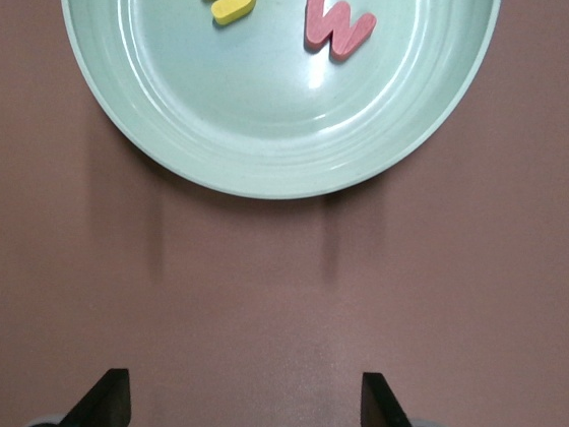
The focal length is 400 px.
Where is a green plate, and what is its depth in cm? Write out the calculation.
Position in the image: (278, 115)
Opposite edges: (93, 96), (462, 96)
Span in the image = 462 - 93 = 369 px
True span ≈ 16.9 cm
Distance = focal length · true span / span in the image = 400 · 16.9 / 369 = 18.3 cm
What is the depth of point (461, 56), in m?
0.183
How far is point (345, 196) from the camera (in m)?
0.213
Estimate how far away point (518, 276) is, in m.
0.216
